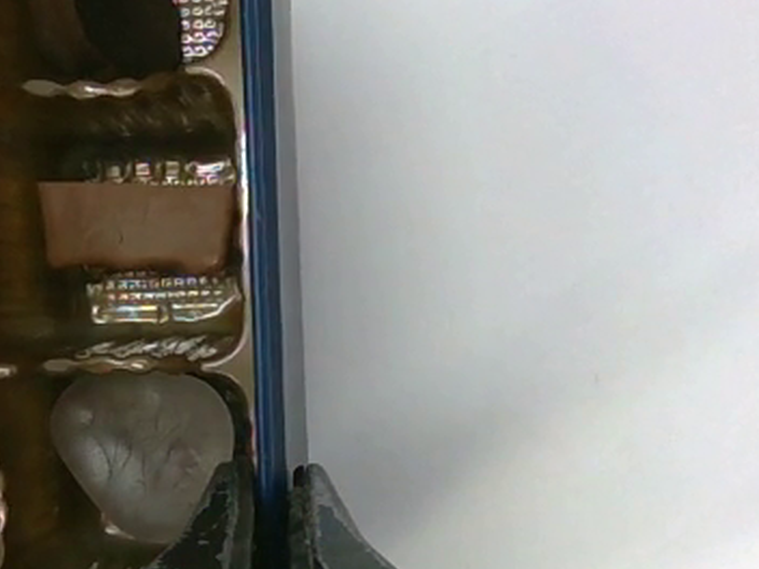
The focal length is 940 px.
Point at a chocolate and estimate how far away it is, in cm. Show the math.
Location: (126, 227)
Endpoints: (136, 271), (138, 185)
Apparent span = sqrt((138 - 136)**2 + (271 - 185)**2) = 86 px
Physical span ~ 1.6 cm
Distance from the camera = focal length * physical span / apparent span = 940 * 1.6 / 86 = 17.5 cm
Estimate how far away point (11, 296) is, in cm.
16.7
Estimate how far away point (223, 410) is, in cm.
16.9
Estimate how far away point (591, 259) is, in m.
0.256
